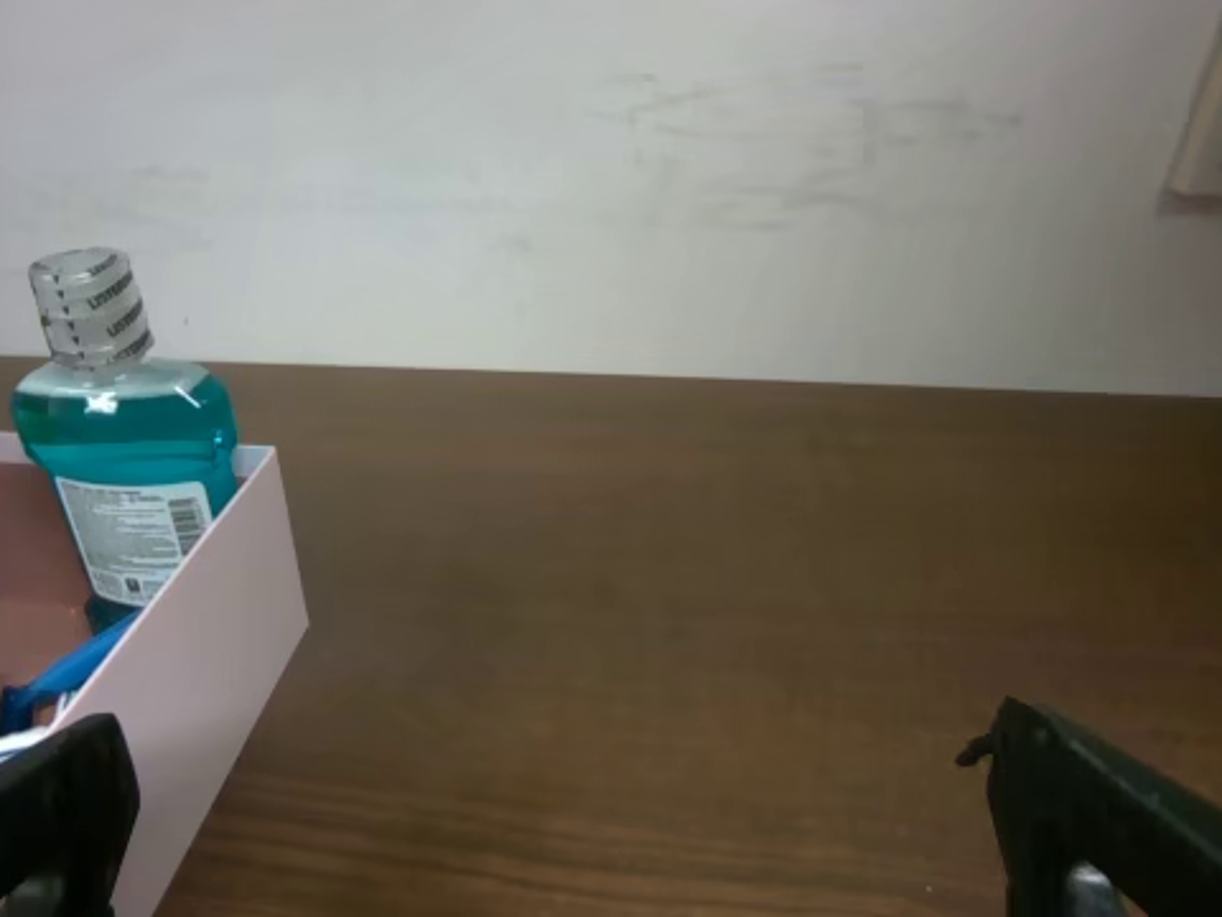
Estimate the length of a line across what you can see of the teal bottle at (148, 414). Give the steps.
Real size ≈ 7.4 cm
Endpoints: (33, 459), (223, 386)
Size in pixels = √((223 - 33)² + (459 - 386)²) = 204 px
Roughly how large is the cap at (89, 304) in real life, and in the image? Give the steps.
Real size ≈ 3.8 cm
Endpoints: (76, 251), (105, 365)
Size in pixels = √((105 - 76)² + (365 - 251)²) = 118 px
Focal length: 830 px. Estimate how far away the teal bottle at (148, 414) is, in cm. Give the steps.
Distance = focal length · real size / size in pixels = 830 · 7.4 / 204 = 30.1 cm
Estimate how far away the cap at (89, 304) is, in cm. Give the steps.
Distance = focal length · real size / size in pixels = 830 · 3.8 / 118 = 26.7 cm
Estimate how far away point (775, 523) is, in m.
0.445
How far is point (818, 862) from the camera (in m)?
0.268
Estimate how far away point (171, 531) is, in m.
0.304
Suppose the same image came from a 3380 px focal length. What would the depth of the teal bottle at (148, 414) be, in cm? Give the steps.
Distance = focal length · real size / size in pixels = 3380 · 7.4 / 204 = 122.6 cm
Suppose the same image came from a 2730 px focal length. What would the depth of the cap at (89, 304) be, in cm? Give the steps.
Distance = focal length · real size / size in pixels = 2730 · 3.8 / 118 = 87.9 cm
